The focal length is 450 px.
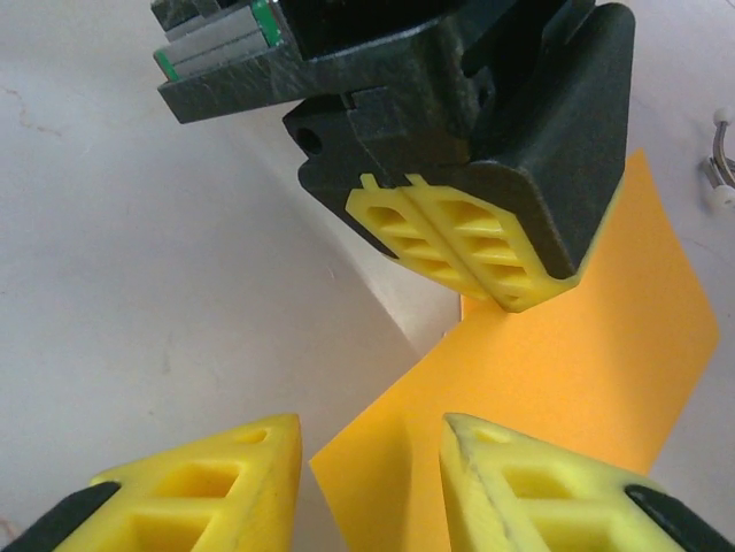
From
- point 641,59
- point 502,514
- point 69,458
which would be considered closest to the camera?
point 502,514

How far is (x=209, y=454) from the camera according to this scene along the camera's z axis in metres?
0.073

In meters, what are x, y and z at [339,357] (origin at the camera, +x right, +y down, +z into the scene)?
(-0.008, 0.026, 0.143)

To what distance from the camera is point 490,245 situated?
0.091m

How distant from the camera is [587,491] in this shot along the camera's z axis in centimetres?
6.5

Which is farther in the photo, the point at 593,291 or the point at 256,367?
the point at 593,291

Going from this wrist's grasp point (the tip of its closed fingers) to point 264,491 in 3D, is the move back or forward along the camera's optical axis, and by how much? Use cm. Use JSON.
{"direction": "back", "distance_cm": 2.5}

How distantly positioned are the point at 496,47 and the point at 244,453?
75 mm

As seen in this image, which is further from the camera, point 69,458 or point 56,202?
point 56,202

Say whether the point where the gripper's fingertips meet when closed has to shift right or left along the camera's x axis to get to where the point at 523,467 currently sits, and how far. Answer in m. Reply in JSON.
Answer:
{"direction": "right", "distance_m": 0.024}

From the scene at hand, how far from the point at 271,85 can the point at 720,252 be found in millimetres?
274

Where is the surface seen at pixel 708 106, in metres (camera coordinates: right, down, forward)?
(0.247, -0.122, 0.323)

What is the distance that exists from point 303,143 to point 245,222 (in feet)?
0.228

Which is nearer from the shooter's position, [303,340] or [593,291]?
[303,340]

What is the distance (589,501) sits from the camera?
60 millimetres

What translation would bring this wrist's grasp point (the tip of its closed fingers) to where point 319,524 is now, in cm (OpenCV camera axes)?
(-1.4, 3.3, 2.6)

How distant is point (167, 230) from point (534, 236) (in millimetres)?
111

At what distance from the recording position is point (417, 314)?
160mm

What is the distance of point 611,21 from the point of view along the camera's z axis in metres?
0.086

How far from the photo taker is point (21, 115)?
14.0 cm

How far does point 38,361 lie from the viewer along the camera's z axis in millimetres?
114

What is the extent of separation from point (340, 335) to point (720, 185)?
0.850ft

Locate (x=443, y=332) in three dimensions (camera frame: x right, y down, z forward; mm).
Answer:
(28, 20, 161)

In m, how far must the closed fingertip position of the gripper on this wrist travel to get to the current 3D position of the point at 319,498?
0.042

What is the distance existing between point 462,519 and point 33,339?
0.112 metres

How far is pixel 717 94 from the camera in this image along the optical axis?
0.337 m

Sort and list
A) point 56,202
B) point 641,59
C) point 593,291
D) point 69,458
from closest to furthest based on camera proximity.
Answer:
point 69,458 < point 56,202 < point 593,291 < point 641,59
